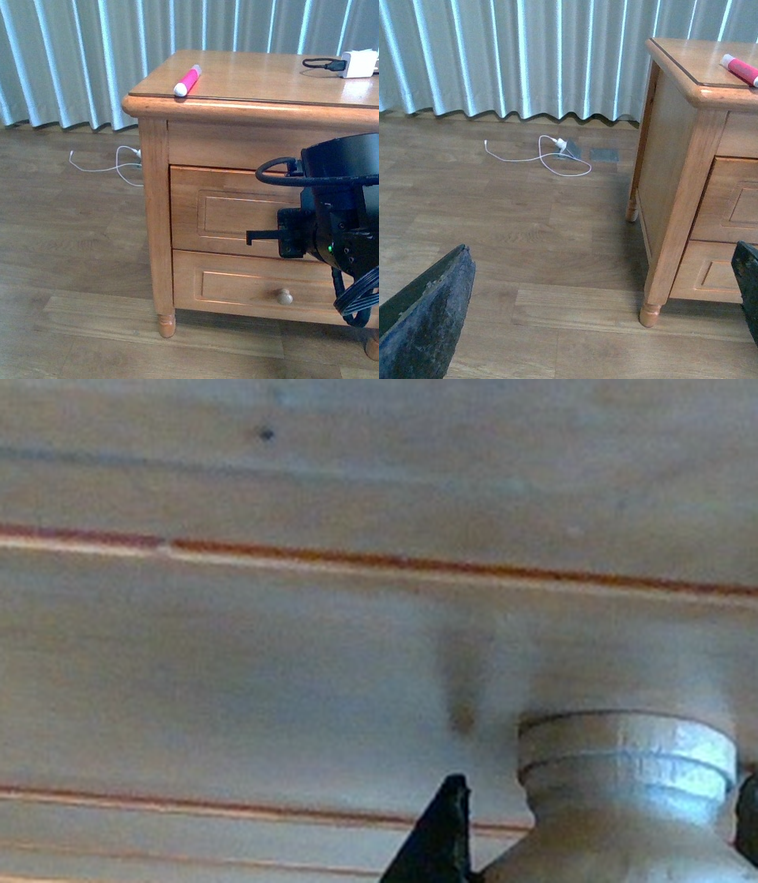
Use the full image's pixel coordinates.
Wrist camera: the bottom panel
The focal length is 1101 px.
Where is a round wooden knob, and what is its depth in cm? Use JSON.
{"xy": [624, 878], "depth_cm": 7.7}
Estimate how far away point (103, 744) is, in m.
0.10
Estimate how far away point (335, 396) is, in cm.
5.1
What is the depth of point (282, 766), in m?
0.10
